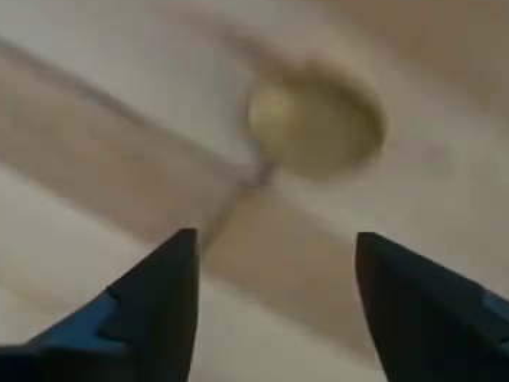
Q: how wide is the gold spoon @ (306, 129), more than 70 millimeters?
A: No
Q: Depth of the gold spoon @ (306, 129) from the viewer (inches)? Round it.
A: 6 inches
